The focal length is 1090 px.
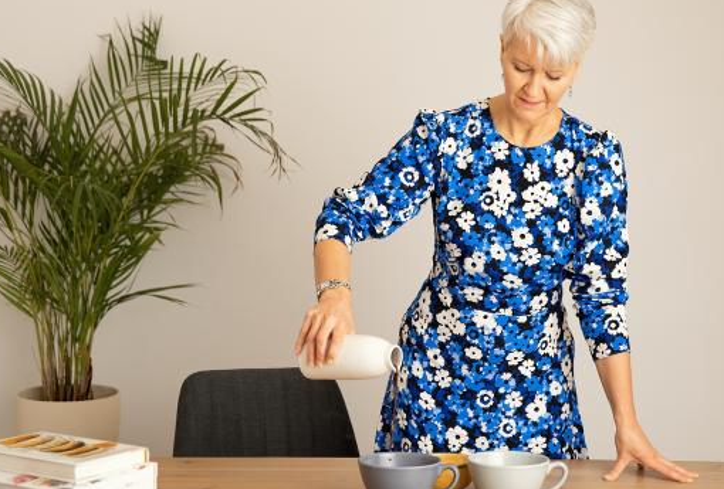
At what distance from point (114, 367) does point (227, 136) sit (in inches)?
36.6

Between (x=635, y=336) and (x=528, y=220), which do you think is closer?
(x=528, y=220)

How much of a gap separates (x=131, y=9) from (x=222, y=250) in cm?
90

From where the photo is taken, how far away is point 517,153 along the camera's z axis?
84.2 inches

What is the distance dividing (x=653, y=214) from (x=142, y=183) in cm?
174

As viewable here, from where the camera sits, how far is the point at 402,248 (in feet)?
12.5

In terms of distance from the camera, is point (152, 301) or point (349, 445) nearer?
point (349, 445)

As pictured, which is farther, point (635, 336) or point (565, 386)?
point (635, 336)

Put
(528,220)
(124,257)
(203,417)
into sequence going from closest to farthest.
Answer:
(528,220)
(203,417)
(124,257)

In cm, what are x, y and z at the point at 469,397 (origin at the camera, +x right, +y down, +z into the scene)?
(21, 30, 214)

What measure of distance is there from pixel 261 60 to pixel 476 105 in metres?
1.74

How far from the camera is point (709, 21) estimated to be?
3.69 meters

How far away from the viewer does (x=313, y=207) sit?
12.6ft

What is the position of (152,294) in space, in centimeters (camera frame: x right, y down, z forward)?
(-71, 17, 374)

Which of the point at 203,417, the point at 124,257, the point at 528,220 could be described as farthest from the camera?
the point at 124,257

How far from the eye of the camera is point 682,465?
1995mm

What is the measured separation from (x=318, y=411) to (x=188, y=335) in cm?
131

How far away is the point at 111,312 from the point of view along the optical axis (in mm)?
3927

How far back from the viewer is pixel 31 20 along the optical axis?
385 cm

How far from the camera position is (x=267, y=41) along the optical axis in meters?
3.79

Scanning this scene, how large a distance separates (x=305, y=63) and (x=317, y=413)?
4.96 ft

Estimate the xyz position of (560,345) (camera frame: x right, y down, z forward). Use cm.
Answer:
(41, 21, 221)

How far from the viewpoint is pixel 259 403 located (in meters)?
2.67
